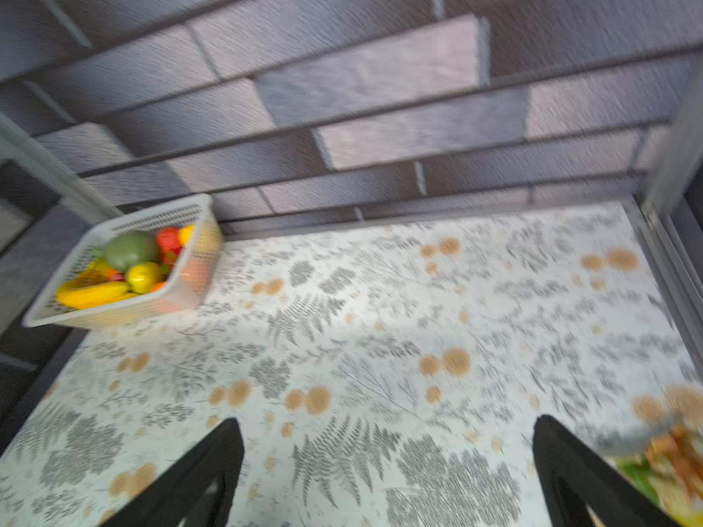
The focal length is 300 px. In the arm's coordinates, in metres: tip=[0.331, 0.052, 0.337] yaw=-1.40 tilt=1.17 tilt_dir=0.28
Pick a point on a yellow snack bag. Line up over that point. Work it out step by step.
Yellow snack bag: at (689, 484)
Where the gripper would land: (457, 502)
Gap right in the picture: about 0.214 m
Gap up in the picture: about 0.010 m
Picture right, in the arm's axes = (cos(yaw), sin(yaw)) = (cos(-1.40), sin(-1.40)) = (0.170, -0.985)
Picture up, in the arm's axes = (-sin(yaw), cos(yaw)) = (0.985, 0.170)
Move = gap right * picture right + gap up * picture up = 0.214 * (0.170, -0.985) + 0.010 * (0.985, 0.170) = (0.046, -0.209) m
Target = tip + move = (0.331, 0.052) + (0.046, -0.209) = (0.377, -0.157) m
Distance to move = sqrt(0.046^2 + (-0.209)^2) = 0.214 m
Lined up before the move (within 0.02 m)? 0.214 >= 0.02, so no
